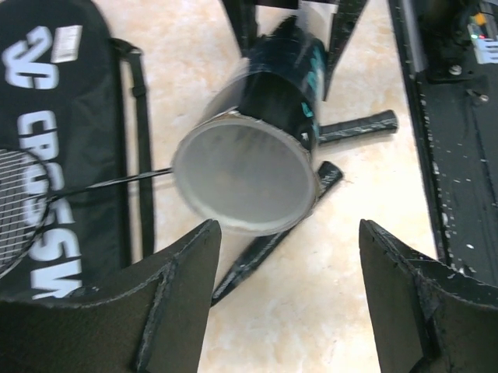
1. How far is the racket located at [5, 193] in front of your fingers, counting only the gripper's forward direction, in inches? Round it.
7 inches.
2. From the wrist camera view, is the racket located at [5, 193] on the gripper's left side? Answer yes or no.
Yes.
